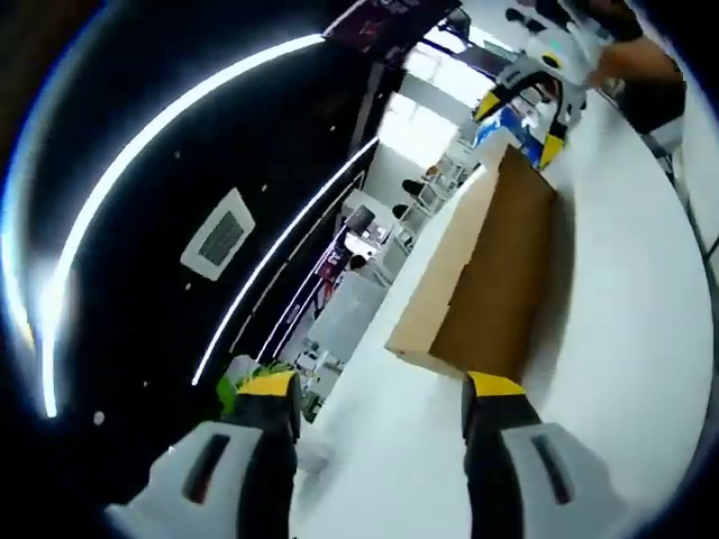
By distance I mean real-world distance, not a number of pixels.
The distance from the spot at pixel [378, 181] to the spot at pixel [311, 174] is 2.633 metres.
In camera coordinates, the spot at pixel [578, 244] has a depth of 0.182 metres.
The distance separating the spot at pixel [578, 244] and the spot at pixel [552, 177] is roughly 0.179 metres.
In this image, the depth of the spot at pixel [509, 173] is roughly 0.239 metres.
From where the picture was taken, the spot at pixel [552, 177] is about 0.286 metres away.
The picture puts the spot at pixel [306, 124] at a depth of 2.743 metres.
